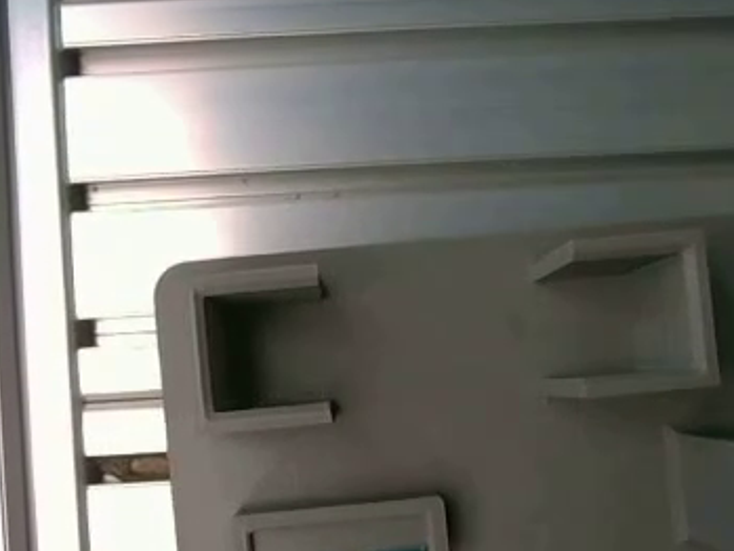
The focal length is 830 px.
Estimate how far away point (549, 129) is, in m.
0.24
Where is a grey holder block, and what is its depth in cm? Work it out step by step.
Pixel: (648, 280)
Opposite edges: (616, 236), (631, 393)
Size in the image = sqrt((631 - 616)**2 + (393 - 236)**2) = 158 px
True size ~ 3.9 cm
Depth = focal length * true size / size in the image = 830 * 3.9 / 158 = 20.5 cm
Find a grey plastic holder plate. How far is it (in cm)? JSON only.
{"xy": [432, 345], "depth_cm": 23.6}
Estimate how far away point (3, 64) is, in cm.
24.3
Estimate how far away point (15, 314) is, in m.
0.24
